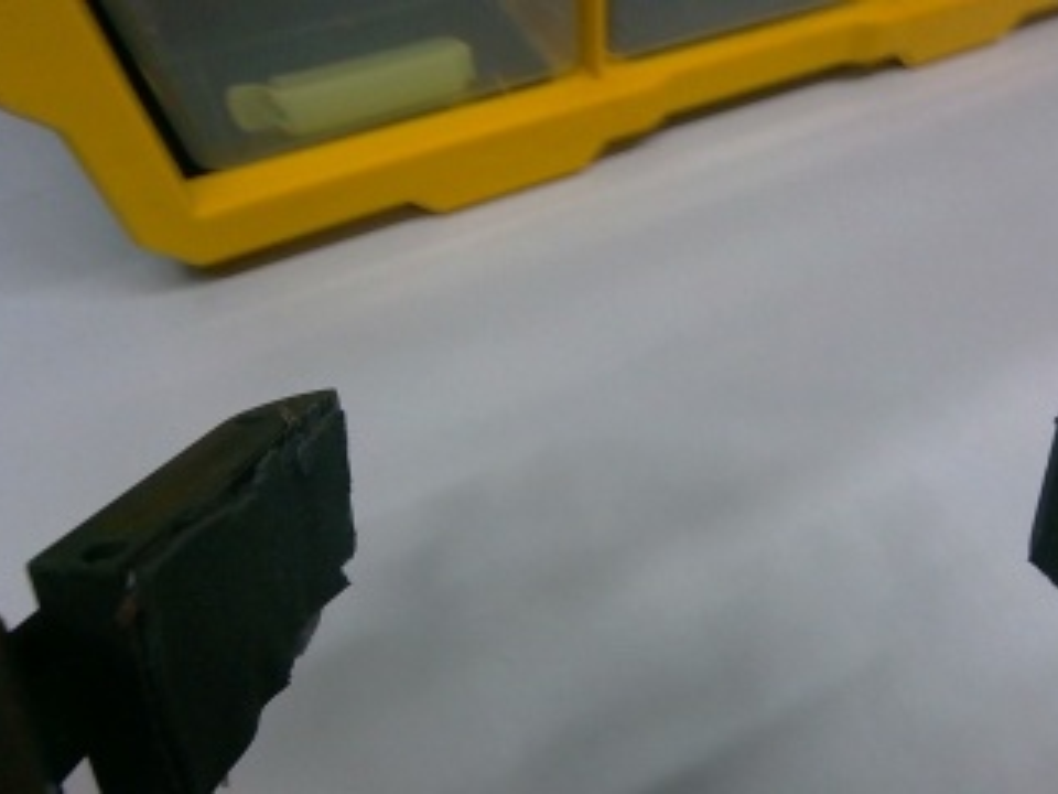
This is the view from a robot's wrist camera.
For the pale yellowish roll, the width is 1.6 centimetres.
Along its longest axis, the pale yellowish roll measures 6.3 centimetres.
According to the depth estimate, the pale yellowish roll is 18.8 centimetres from the camera.
